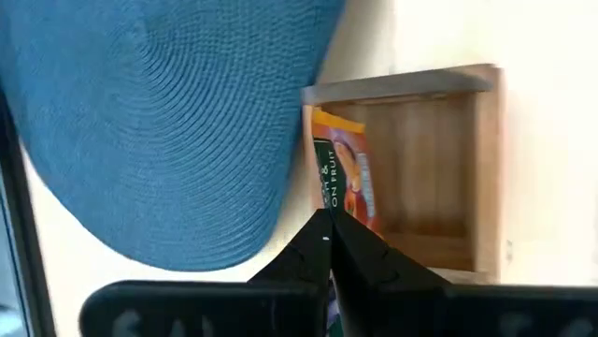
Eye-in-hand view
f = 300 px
Euclidean distance the shallow wooden box at 439,168 to the point at 352,218 (inches):
3.4
the shallow wooden box at 439,168 observed depth (inches):
6.2
farther item, the point at 457,150 vs the point at 200,150:
point at 200,150
greater camera distance (the point at 52,66, the point at 352,218):
point at 52,66
nearer item, the point at 24,228 vs the point at 121,155:
point at 121,155
